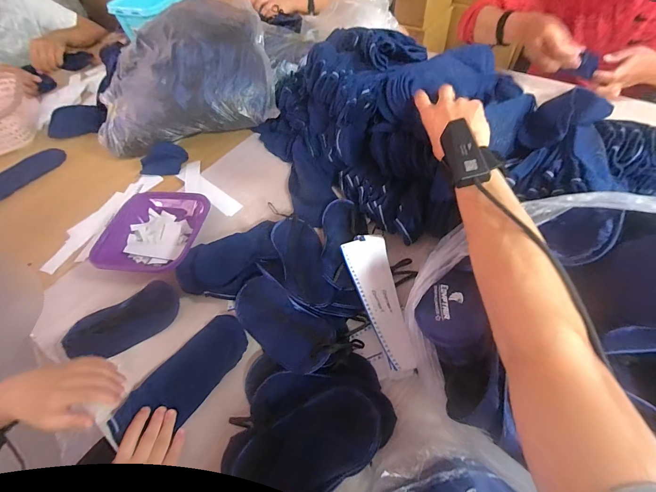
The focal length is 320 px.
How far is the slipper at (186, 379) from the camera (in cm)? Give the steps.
Opposite edges: (116, 444), (241, 326)
Physical size parallel to the image plane ≈ 25.4 cm
Size in the image = √((241 - 116)² + (444 - 326)²) = 172 px
Distance = focal length · physical size / size in the image = 320 · 25.4 / 172 = 47.3 cm
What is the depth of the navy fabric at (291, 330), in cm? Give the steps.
Opposite edges: (236, 296), (329, 357)
Physical size parallel to the image plane ≈ 16.8 cm
Size in the image = √((329 - 236)² + (357 - 296)²) = 111 px
Distance = focal length · physical size / size in the image = 320 · 16.8 / 111 = 48.4 cm
